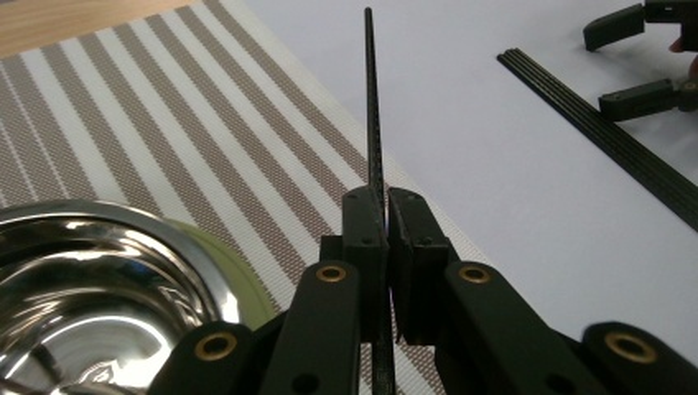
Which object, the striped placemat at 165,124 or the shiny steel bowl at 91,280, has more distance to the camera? The striped placemat
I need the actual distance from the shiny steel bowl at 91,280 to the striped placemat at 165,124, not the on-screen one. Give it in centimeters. Around 10.6 cm
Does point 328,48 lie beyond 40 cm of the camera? No
